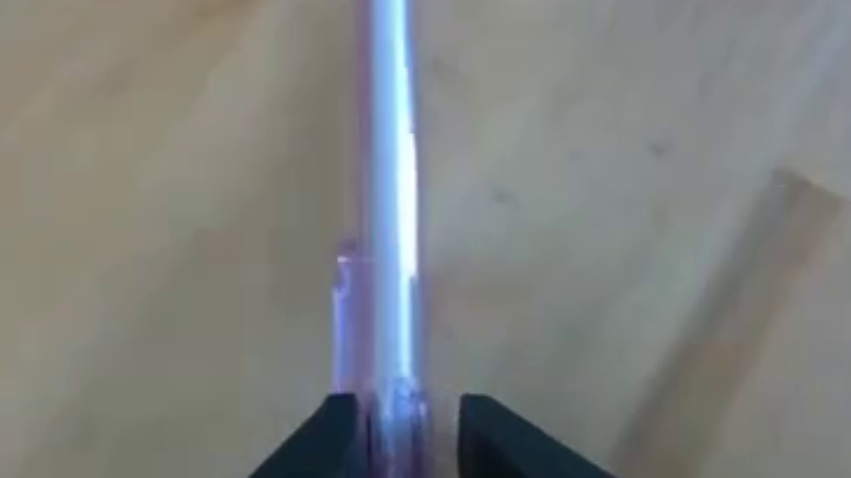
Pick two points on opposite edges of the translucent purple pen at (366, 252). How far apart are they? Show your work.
Actual size: about 1.1 cm
Edge pixels: (337, 254), (417, 251)
Apparent size = sqrt((417 - 337)^2 + (254 - 251)^2) = 80 px
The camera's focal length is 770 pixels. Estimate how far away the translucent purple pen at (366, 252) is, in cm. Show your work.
Distance from the camera = focal length * actual size / apparent size = 770 * 1.1 / 80 = 10.6 cm
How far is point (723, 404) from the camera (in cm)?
10.3
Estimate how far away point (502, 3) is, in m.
0.120
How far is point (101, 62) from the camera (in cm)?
12.3
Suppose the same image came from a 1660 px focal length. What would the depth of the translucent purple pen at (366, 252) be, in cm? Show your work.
Distance from the camera = focal length * actual size / apparent size = 1660 * 1.1 / 80 = 22.8 cm
